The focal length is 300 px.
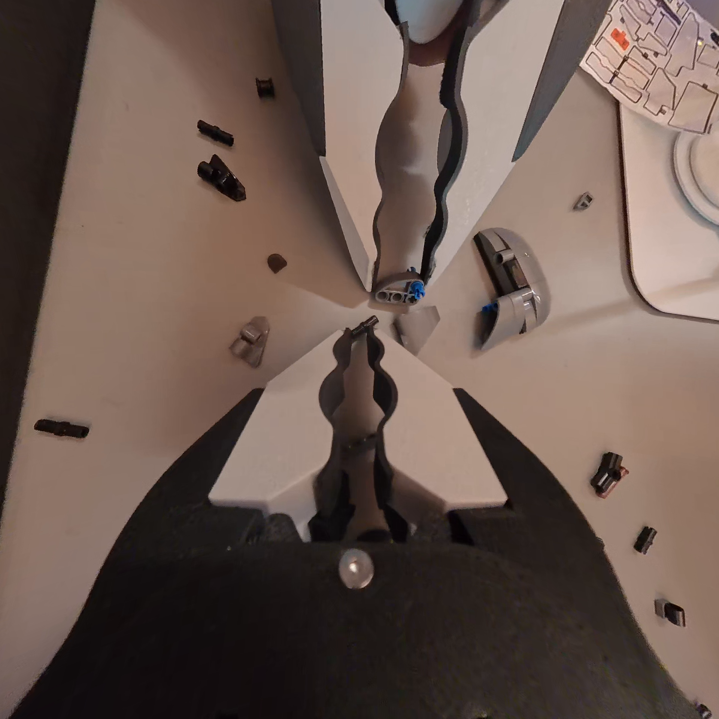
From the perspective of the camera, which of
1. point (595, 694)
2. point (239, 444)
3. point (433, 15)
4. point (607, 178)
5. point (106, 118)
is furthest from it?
point (607, 178)

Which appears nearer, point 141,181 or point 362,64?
point 362,64

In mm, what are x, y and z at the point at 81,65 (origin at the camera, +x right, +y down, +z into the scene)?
(-129, -137, 140)

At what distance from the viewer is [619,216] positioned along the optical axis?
21.1cm

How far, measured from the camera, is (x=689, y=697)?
176mm

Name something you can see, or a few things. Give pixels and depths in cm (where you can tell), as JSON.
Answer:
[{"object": "short black pin", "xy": [364, 326]}, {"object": "instruction sheet", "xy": [661, 66], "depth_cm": 23.3}, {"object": "beam", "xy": [395, 292], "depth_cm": 15.4}]

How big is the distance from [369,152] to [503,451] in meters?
0.11

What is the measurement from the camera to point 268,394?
0.09 meters

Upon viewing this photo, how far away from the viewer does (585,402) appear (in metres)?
0.18

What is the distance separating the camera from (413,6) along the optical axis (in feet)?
0.33

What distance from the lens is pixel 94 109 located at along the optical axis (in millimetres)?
141

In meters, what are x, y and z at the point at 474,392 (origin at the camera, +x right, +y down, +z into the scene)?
(0.065, 0.019, 0.169)

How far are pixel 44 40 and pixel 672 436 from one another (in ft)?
1.28

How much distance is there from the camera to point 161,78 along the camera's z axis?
0.492 ft

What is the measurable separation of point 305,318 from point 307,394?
0.07 m

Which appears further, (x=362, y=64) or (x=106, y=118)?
(x=106, y=118)

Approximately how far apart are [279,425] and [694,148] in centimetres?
34.7

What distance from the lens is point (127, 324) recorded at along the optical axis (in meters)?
0.13
